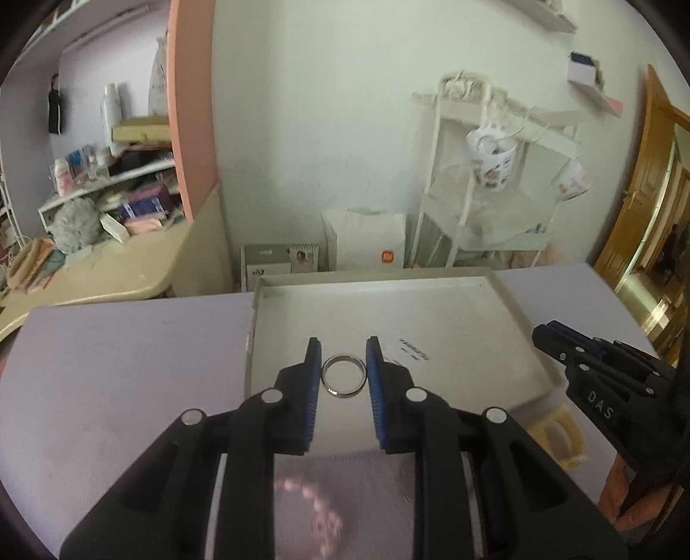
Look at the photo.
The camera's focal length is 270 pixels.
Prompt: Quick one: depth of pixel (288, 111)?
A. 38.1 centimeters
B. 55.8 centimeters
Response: B

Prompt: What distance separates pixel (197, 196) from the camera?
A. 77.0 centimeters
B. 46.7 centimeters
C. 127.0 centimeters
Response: B

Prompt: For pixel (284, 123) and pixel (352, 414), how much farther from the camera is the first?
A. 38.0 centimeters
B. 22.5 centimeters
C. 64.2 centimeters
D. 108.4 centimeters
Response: A

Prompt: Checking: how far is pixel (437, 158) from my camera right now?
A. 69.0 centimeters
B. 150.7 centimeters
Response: A

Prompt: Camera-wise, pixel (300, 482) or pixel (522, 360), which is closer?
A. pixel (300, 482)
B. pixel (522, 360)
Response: A

